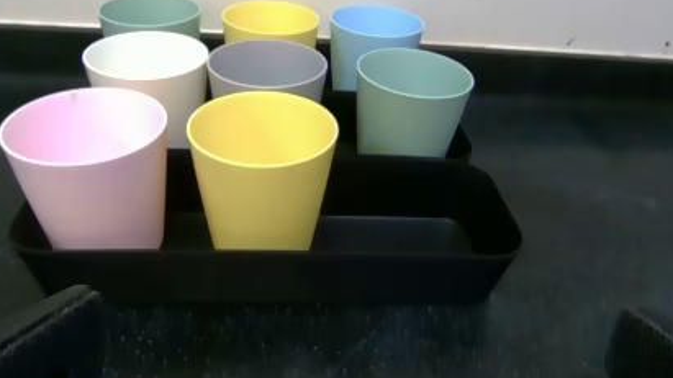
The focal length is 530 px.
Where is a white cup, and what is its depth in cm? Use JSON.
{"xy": [146, 64], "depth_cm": 35.8}
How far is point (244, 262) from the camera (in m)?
0.264
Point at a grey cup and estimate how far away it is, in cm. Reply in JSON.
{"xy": [267, 66], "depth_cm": 36.2}
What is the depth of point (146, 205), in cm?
27.3
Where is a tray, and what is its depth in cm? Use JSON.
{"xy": [408, 221], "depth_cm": 34.6}
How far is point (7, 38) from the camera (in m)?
0.458
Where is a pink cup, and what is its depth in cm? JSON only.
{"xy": [87, 166], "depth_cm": 23.2}
